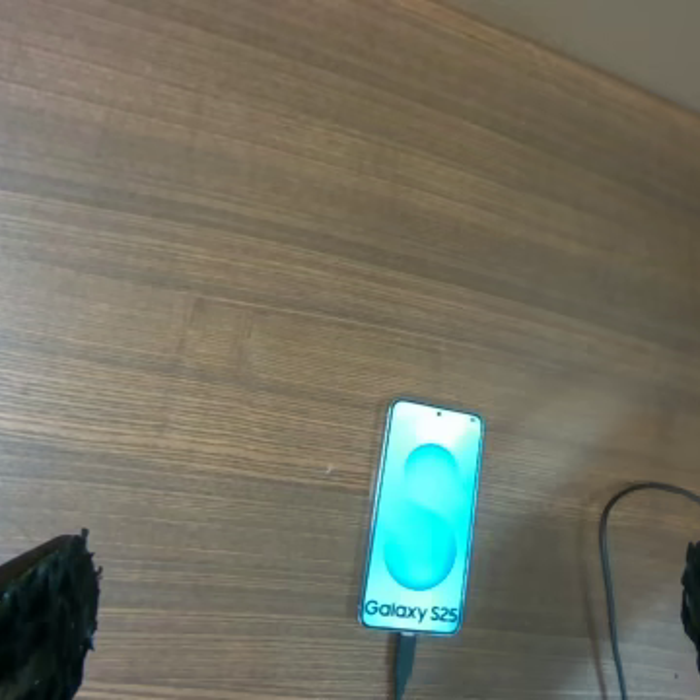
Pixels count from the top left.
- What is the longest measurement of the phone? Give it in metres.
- It's about 0.145 m long.
